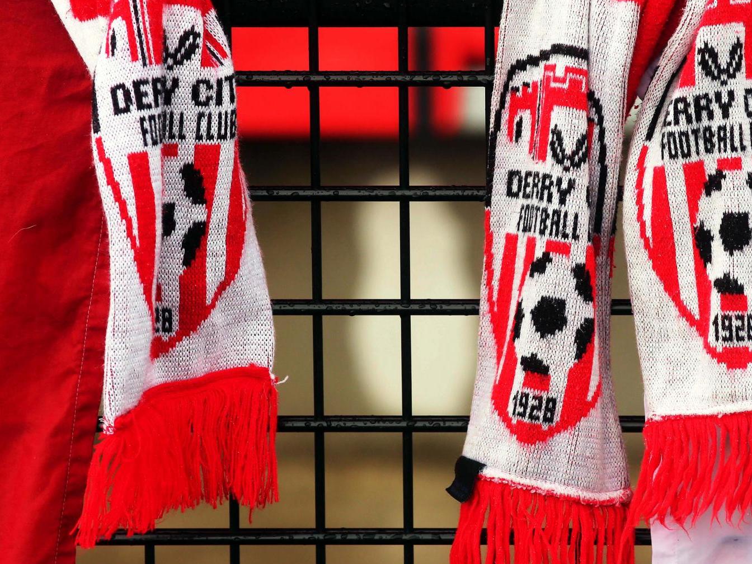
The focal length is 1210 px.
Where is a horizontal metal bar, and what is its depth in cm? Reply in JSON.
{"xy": [305, 536], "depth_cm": 105.9}
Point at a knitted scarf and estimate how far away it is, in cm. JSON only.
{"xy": [690, 248], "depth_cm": 91.0}
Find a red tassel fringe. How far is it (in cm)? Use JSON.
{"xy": [749, 470], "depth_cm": 89.3}
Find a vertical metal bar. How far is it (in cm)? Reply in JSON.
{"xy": [317, 319], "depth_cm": 106.9}
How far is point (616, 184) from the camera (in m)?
0.93
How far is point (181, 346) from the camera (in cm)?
93.2
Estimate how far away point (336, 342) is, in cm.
140.5
